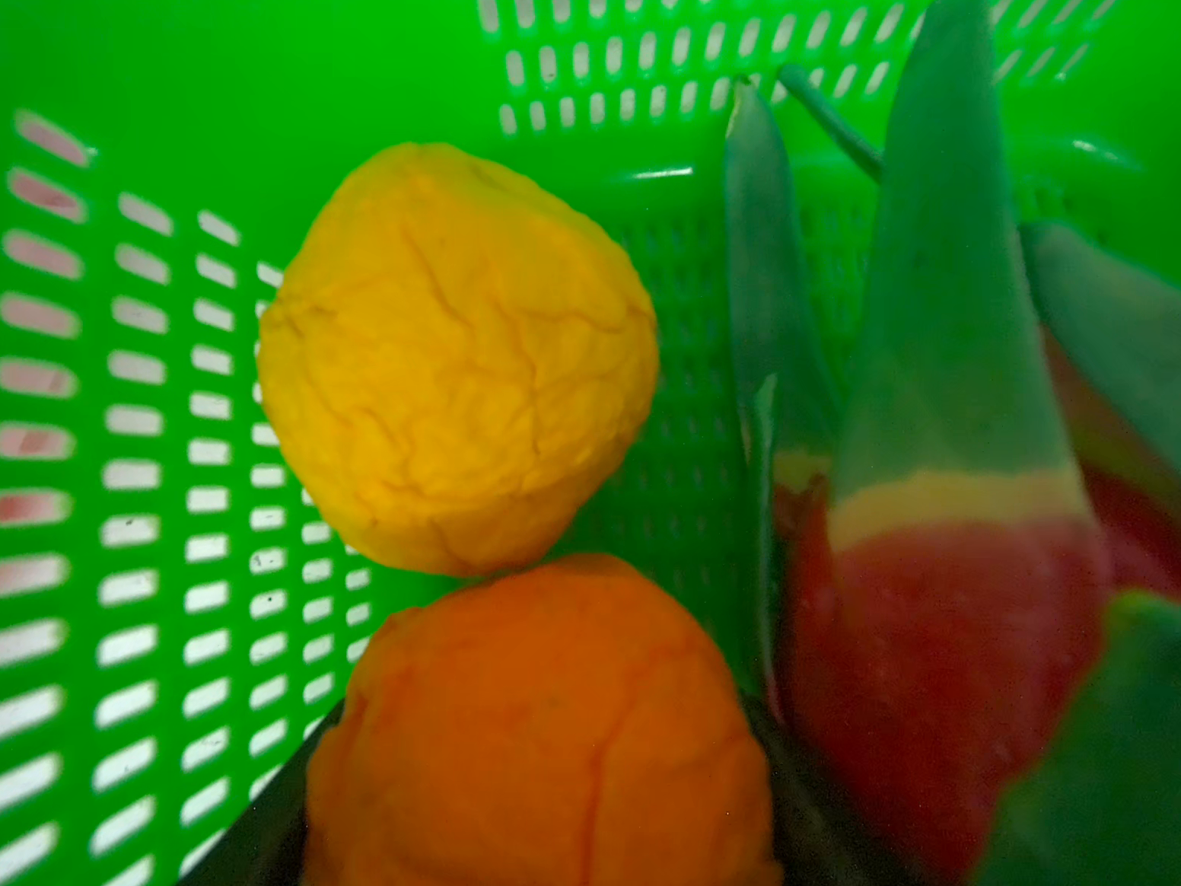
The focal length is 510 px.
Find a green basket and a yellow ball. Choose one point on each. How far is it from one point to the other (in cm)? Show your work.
Green basket: at (103, 618), depth ≈ 6.8 cm
Yellow ball: at (457, 358), depth ≈ 6.8 cm
Difference in the image plane ≈ 5.8 cm
Depth difference = 6.8 - 6.8 = 0.0 cm
Total distance = √(difference in the image plane² + depth difference²) = √(5.8² + 0.0²) = 5.8 cm
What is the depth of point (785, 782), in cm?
6.9
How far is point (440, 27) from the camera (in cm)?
10.1
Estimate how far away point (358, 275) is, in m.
0.07
